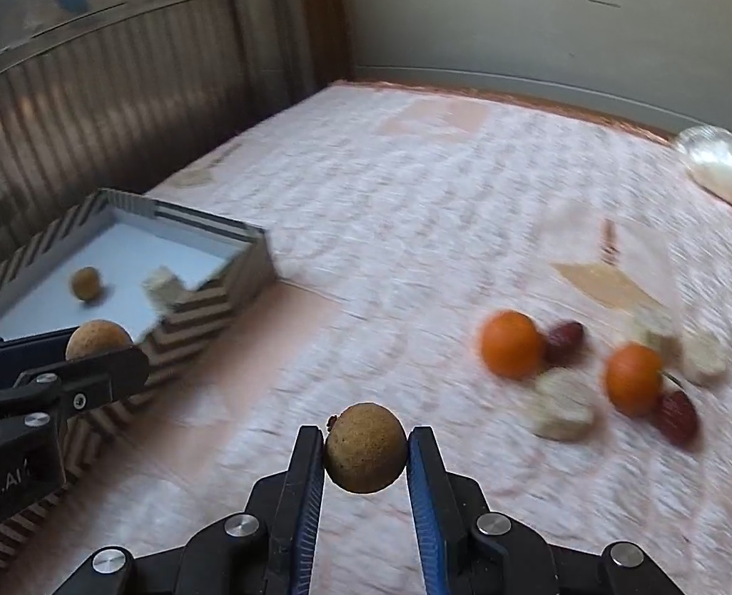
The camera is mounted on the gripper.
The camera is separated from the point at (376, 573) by 141 mm.
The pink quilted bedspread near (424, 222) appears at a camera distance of 310 mm.
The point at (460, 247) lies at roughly 286 mm from the camera.
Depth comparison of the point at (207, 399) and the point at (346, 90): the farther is the point at (346, 90).
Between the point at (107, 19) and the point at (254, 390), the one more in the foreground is the point at (254, 390).
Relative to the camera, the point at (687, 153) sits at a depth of 334 mm.
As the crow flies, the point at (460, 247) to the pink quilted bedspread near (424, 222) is 38 mm.
